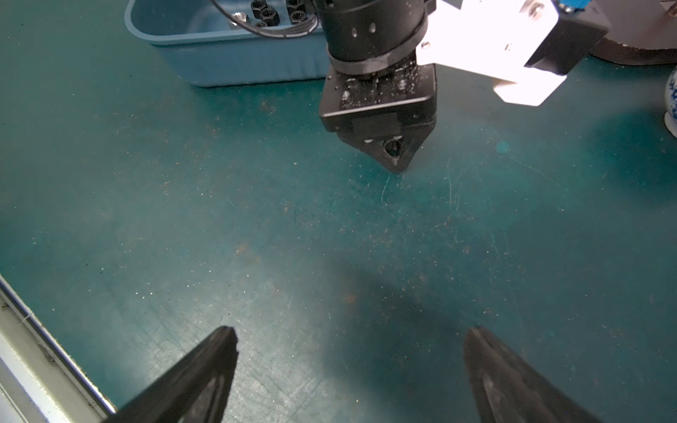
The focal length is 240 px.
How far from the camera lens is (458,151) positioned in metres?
0.244

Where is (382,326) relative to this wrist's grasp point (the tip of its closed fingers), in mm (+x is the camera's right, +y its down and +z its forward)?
(29, 36, 90)

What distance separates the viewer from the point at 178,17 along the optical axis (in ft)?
0.970

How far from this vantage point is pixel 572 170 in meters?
0.233

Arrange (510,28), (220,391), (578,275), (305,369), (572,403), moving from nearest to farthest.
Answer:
(572,403) → (220,391) → (510,28) → (305,369) → (578,275)

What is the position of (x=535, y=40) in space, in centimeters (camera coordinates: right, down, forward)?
(10.5, -8.5, 13.0)

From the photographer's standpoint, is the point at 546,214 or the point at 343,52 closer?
the point at 343,52

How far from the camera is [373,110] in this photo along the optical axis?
0.141 metres

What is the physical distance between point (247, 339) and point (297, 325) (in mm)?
40

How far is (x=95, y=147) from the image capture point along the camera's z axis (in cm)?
25.5

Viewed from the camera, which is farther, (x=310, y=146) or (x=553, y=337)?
(x=310, y=146)

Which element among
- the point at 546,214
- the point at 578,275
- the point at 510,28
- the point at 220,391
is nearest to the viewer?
the point at 220,391

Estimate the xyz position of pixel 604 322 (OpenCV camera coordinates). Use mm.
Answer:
(202, 83, 183)

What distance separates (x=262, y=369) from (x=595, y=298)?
26.5 centimetres

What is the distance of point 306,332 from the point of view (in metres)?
0.184

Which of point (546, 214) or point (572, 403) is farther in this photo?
point (546, 214)

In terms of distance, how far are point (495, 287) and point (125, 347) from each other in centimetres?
29.5

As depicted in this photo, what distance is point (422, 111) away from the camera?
0.457 ft

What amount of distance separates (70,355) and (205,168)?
0.556 ft

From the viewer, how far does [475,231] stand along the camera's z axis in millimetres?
212

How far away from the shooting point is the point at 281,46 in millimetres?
241

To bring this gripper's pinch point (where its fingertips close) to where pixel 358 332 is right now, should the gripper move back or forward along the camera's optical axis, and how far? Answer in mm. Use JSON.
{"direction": "forward", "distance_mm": 88}

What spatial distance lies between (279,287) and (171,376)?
13.2 cm

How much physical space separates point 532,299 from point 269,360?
210 mm

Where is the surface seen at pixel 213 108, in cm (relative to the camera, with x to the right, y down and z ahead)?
(-15.0, -10.6, 27.4)

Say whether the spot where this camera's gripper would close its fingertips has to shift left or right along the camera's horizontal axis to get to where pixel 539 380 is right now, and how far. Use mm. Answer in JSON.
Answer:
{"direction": "right", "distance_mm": 54}

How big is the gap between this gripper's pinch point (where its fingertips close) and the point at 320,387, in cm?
10.5
